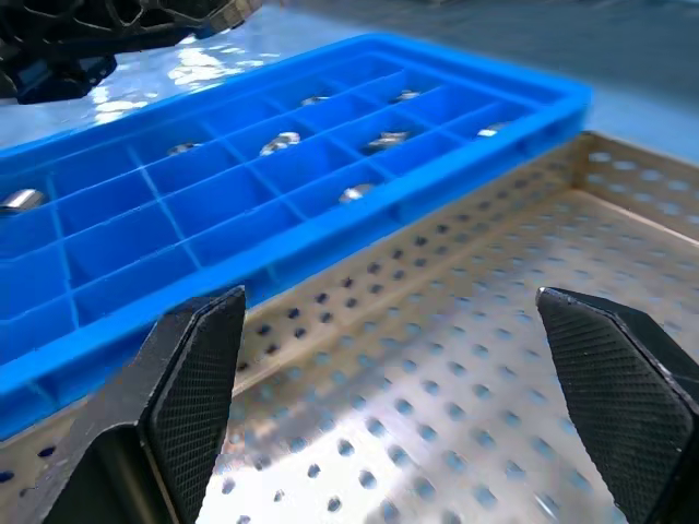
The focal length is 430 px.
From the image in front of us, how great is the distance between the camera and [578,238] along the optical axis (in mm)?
241

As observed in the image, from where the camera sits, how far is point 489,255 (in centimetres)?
24.1

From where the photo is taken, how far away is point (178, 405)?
2.53 inches

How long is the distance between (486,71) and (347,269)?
18.8cm

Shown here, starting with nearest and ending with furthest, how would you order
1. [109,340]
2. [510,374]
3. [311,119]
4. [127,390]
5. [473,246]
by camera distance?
[127,390] → [109,340] → [510,374] → [473,246] → [311,119]

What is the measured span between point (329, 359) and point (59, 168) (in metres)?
0.237

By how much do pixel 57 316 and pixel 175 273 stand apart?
0.053 metres

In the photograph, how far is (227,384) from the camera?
0.086m

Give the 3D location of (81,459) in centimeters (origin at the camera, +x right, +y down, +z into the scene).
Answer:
(-3.1, 2.3, 5.1)

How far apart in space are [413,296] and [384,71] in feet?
0.754

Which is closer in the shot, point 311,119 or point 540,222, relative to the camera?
point 540,222

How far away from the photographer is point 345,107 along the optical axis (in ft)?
1.098

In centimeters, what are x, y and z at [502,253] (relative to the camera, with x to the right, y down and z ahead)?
(9.0, -0.6, 24.1)

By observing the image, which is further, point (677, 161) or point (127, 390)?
point (677, 161)

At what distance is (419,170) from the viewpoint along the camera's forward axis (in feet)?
0.680

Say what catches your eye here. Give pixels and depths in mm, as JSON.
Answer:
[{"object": "blue tray", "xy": [218, 234], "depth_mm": 226}]

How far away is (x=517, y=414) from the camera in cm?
17.2

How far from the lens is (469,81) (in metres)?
0.304
